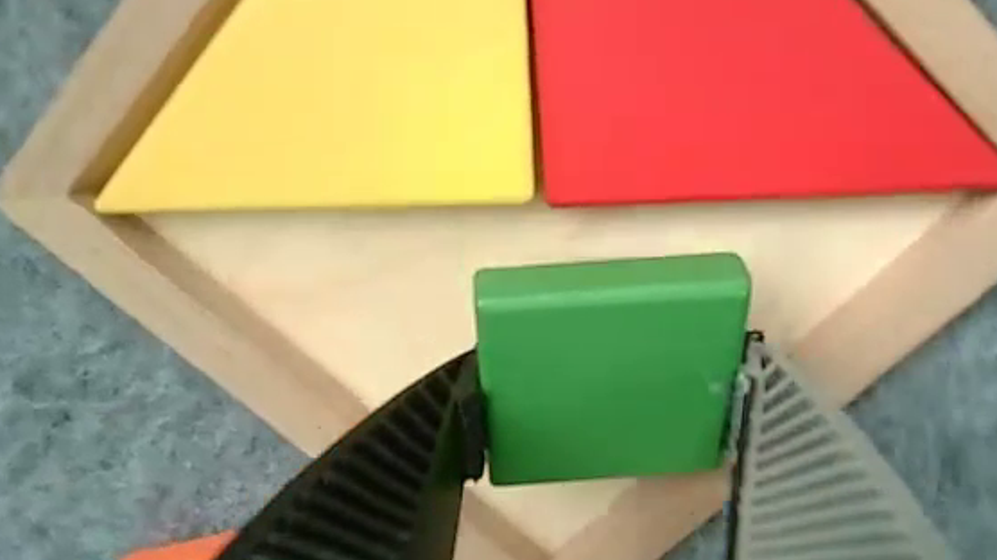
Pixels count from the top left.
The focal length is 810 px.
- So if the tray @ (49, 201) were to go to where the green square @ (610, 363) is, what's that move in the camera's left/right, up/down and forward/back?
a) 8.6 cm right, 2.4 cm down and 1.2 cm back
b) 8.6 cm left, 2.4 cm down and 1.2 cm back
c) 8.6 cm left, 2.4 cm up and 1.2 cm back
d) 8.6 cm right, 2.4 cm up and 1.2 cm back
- a
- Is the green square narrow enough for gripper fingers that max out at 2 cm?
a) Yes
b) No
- b
